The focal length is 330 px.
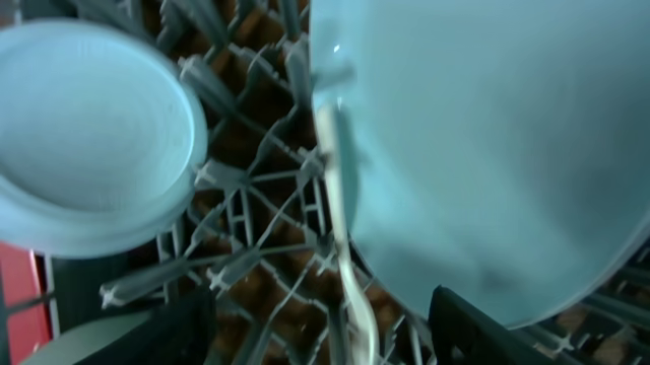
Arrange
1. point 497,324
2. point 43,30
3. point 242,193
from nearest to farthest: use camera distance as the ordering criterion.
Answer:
point 497,324 < point 43,30 < point 242,193

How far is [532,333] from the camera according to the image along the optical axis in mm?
230

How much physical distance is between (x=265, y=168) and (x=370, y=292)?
11.6cm

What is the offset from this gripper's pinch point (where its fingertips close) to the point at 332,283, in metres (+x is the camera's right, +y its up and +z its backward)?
(0.007, -0.037, -0.139)

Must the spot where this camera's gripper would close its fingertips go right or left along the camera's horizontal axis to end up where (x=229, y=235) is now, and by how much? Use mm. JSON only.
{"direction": "left", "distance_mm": 65}

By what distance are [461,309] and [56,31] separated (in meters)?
0.184

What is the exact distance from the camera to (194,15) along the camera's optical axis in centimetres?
23.4

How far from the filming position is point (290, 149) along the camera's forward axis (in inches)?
9.22

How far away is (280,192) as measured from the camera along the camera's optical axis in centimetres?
23.2

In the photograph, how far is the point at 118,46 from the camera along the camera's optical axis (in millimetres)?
151

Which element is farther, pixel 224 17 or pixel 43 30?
pixel 224 17

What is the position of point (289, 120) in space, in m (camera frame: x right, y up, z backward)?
(-0.023, 0.044, -0.232)

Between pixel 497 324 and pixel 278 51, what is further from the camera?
pixel 278 51

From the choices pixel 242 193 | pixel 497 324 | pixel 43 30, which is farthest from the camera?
pixel 242 193

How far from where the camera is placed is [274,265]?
0.230m

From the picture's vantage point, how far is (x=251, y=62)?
229mm

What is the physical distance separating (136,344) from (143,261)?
20.2 centimetres

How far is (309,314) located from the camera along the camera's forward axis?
0.234 m

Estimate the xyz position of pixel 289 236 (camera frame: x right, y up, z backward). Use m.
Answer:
(-0.023, -0.039, -0.233)

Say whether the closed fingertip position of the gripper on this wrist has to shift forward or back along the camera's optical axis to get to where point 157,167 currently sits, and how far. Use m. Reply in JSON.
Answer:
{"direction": "forward", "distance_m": 0.065}

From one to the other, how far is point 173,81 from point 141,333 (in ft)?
0.433

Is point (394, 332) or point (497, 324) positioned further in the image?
point (394, 332)

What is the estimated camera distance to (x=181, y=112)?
0.535ft

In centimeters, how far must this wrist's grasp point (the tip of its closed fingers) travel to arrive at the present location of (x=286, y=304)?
15.2

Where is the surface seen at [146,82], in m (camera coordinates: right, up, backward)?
(-0.084, 0.048, -0.157)

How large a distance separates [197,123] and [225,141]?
0.219ft

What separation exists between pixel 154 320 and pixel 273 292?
173 millimetres
